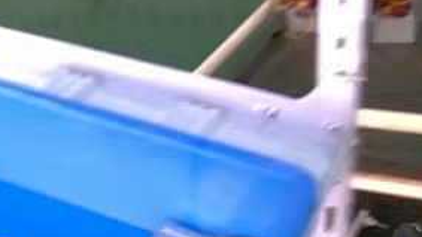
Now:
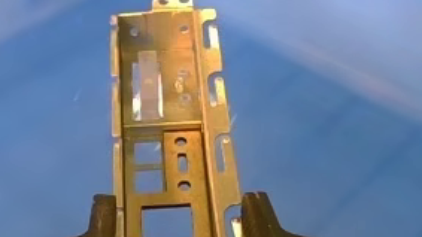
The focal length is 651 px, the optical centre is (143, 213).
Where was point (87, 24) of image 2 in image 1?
out of view
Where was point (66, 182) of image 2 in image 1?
out of view
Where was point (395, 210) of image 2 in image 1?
out of view
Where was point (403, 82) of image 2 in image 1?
[56, 181]
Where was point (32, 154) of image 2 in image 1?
out of view
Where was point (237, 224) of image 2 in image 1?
out of view
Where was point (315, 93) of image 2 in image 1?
out of view
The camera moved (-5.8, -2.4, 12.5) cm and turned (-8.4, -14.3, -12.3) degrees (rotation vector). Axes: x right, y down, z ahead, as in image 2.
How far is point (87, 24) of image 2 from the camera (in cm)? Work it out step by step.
Same point in image 1: out of view, so can't triangulate
Depth by eye ≈ 34.9 cm
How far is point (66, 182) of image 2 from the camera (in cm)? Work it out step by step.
Same point in image 1: out of view, so can't triangulate
Depth by eye ≈ 27.4 cm
